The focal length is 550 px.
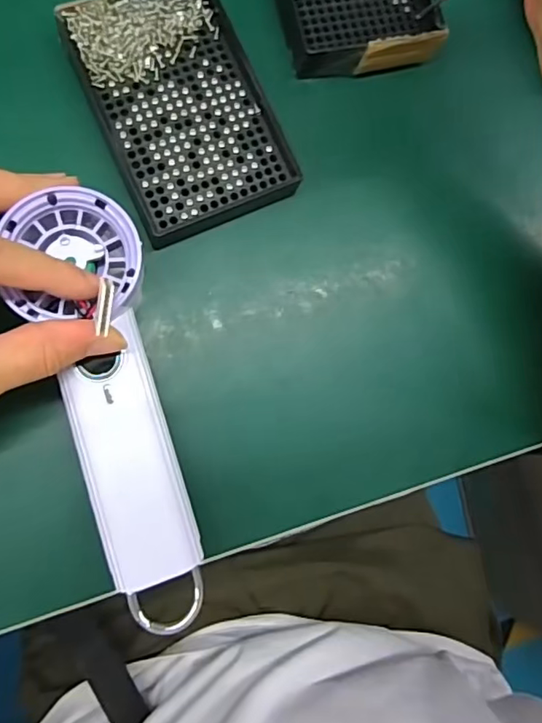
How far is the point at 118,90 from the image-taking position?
10.87 inches

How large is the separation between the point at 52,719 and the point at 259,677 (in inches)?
7.39

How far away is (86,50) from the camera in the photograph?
0.879 ft

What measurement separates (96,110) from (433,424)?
0.25 m

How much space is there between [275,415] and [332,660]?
17.5cm

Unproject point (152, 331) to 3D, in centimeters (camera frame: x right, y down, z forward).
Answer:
(-6.4, -1.6, 28.7)

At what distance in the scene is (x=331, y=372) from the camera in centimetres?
31.0

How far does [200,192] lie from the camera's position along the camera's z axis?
28.3 cm

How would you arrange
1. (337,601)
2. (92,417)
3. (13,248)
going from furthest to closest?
(337,601), (92,417), (13,248)

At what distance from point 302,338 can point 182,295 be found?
2.76 inches

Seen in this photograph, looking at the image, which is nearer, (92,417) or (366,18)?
(92,417)

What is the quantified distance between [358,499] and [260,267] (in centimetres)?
13.4

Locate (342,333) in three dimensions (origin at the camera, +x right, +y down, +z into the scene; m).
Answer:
(0.039, -0.017, 0.313)

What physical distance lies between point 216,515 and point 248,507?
16 millimetres

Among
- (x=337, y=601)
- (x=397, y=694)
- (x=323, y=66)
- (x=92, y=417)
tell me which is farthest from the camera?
(x=337, y=601)

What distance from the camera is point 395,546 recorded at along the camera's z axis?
44.5 centimetres

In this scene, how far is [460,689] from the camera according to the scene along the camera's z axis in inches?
13.23

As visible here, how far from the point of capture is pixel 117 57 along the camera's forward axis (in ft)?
0.90

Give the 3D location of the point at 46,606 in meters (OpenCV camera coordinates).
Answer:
(-0.114, 0.122, 0.282)

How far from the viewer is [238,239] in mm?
295

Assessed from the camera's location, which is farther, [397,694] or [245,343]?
[397,694]

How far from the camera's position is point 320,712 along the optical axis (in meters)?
0.34

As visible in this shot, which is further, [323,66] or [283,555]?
[283,555]
